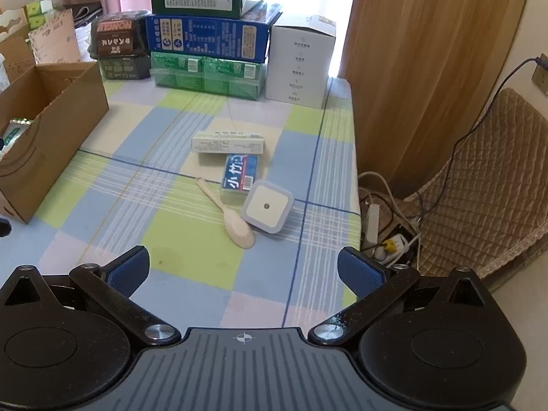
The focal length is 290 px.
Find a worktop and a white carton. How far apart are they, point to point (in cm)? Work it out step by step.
Worktop: pixel (183, 260), depth ≈ 38.7 cm
White carton: pixel (228, 143), depth ≈ 48.1 cm
Gap in the image plane ≈ 18.3 cm
Depth gap = 48.1 - 38.7 = 9.4 cm
Straight-line distance = √(gap in the image plane² + depth gap²) = √(18.3² + 9.4²) = 20.6 cm
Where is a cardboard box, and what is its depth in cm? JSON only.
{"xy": [51, 129], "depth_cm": 43.1}
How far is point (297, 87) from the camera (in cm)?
61.8
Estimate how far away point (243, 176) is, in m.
0.456
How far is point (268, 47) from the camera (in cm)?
57.0
